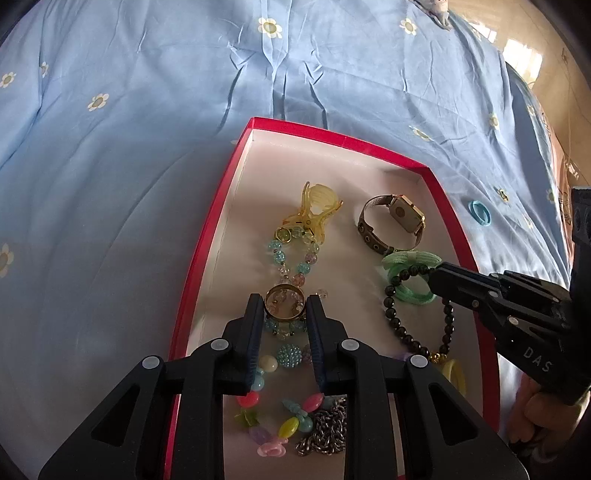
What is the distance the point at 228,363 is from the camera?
7.2cm

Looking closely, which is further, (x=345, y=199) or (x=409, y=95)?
(x=409, y=95)

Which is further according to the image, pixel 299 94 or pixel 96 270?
pixel 299 94

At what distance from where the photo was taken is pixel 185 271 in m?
0.125

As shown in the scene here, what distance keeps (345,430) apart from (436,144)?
16.92 inches

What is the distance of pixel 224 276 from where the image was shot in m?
0.132

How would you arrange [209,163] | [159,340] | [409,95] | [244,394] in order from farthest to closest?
[409,95] > [209,163] > [159,340] > [244,394]

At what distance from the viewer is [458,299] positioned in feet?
0.374

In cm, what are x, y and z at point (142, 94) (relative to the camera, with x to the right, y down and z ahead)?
(-24.7, -24.3, 25.9)

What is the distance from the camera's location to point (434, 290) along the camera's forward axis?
130 millimetres

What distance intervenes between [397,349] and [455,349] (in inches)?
2.37

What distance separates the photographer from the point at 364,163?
236mm

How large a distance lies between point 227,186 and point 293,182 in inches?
2.58

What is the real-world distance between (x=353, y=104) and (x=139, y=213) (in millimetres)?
355

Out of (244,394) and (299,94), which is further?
(299,94)

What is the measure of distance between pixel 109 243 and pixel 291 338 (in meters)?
0.142

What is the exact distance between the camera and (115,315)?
0.317 feet

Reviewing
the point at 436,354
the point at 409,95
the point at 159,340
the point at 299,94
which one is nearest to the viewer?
the point at 159,340

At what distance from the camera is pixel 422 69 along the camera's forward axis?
34.3 cm

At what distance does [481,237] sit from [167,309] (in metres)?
0.333

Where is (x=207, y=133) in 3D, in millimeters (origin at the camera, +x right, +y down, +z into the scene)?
(-102, -127, 237)

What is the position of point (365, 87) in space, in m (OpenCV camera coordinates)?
(0.134, -0.285, 0.347)

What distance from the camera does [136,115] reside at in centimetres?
23.7
